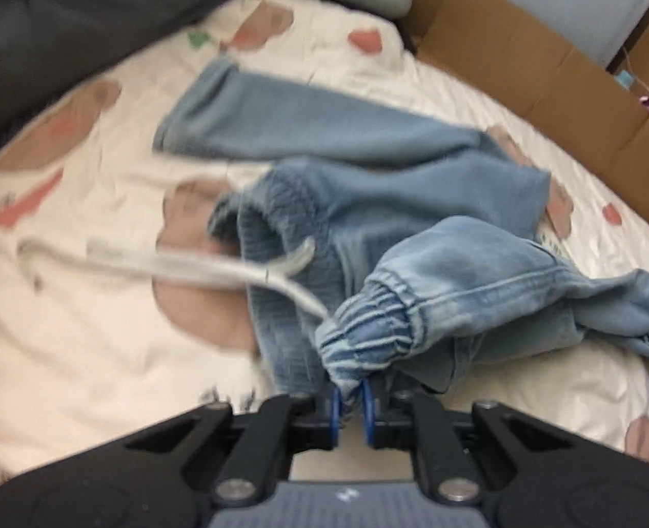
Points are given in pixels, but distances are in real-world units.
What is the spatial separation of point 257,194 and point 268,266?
56mm

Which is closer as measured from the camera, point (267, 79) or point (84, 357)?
point (84, 357)

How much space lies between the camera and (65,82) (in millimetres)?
376

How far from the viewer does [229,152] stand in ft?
1.224

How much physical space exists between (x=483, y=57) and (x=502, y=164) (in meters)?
0.437

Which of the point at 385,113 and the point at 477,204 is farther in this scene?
the point at 385,113

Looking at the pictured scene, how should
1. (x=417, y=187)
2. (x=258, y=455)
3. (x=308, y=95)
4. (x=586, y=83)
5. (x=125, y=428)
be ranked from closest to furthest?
(x=258, y=455)
(x=125, y=428)
(x=417, y=187)
(x=308, y=95)
(x=586, y=83)

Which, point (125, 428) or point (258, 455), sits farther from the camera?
point (125, 428)

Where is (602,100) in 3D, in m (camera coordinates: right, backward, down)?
(0.557, -0.560, -0.348)

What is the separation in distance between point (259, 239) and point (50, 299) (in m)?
0.188

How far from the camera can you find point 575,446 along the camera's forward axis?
0.061 metres

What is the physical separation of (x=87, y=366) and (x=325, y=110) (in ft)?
1.231

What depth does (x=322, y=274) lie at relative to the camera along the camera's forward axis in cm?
28.5

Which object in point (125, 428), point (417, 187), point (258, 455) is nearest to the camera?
point (258, 455)

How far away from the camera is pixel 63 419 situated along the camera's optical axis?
8.21 inches

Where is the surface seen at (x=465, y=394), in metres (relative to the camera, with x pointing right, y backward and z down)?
(0.127, -0.307, 0.117)

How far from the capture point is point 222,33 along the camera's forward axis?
0.510 metres

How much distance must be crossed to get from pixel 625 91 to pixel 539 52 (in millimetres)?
198

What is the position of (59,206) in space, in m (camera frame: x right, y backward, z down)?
(-0.264, -0.303, -0.061)

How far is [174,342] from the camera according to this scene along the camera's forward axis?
10.59 inches

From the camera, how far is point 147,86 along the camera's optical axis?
1.377 ft

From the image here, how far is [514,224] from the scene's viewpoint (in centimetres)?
39.1

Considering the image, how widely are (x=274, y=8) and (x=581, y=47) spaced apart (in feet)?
2.036
